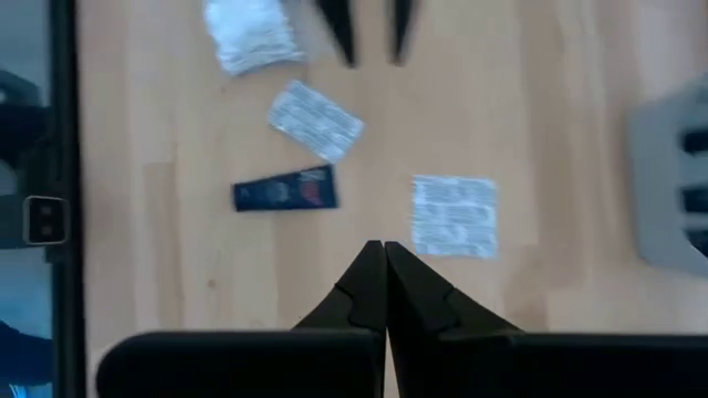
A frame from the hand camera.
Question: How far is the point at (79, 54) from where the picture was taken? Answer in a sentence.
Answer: Relative to the camera, the point at (79, 54) sits at a depth of 37.2 cm.

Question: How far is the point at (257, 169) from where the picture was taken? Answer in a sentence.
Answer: Relative to the camera, the point at (257, 169) sits at a depth of 37.3 cm.

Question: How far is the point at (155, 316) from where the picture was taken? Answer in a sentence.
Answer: Relative to the camera, the point at (155, 316) sits at a depth of 35.6 cm.

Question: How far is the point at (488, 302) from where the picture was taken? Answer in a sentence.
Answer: Relative to the camera, the point at (488, 302) sits at a depth of 37.7 cm.

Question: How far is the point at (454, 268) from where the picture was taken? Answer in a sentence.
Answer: Relative to the camera, the point at (454, 268) sits at a depth of 37.8 cm.

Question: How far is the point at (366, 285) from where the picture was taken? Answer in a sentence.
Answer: Relative to the camera, the point at (366, 285) sits at a depth of 7.5 cm.

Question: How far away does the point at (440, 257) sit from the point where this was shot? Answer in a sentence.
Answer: The estimated depth of the point at (440, 257) from the camera is 37.8 cm.

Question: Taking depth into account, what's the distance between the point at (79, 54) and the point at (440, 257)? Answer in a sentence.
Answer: A straight line from the point at (79, 54) to the point at (440, 257) would be 43.4 cm long.

